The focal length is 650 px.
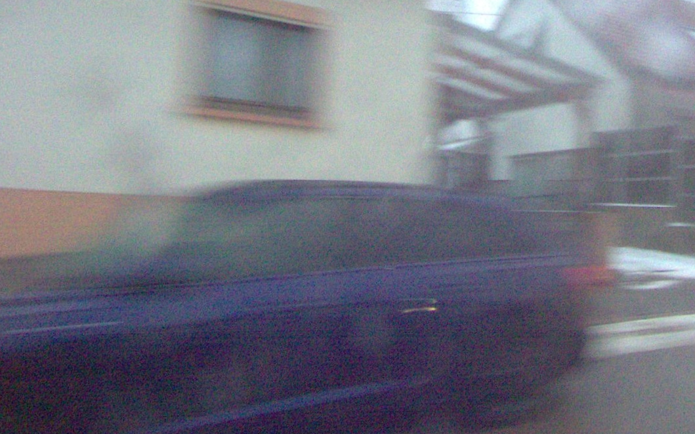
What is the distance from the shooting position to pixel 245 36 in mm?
7931

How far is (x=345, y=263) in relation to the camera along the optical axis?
3.48 m

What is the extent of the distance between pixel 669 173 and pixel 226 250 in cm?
1250

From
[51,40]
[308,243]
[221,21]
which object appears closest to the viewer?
[308,243]

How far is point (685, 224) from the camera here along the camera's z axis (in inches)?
491

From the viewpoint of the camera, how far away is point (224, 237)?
3.17 metres

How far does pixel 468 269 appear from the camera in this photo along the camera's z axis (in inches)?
149

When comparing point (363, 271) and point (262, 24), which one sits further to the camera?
point (262, 24)

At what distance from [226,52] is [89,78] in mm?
1527

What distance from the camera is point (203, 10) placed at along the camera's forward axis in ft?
25.2

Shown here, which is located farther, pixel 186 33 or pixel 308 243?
pixel 186 33

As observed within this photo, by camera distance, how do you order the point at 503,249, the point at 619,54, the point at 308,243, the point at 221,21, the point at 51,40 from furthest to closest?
the point at 619,54
the point at 221,21
the point at 51,40
the point at 503,249
the point at 308,243

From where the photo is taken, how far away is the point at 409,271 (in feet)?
11.9

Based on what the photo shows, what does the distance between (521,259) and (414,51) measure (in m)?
5.03

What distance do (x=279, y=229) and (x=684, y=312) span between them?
18.8 ft

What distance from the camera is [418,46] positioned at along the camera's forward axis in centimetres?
835

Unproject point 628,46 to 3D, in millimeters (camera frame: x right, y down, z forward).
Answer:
(7339, -4297, 15932)

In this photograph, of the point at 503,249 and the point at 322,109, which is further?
the point at 322,109

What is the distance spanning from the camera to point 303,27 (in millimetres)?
8069

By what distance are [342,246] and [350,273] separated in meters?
0.14

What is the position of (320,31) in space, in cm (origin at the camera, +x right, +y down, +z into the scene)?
(-32, -217, 789)

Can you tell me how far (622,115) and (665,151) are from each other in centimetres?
281

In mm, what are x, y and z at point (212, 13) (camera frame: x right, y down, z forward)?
(-1550, -2292, 7740)
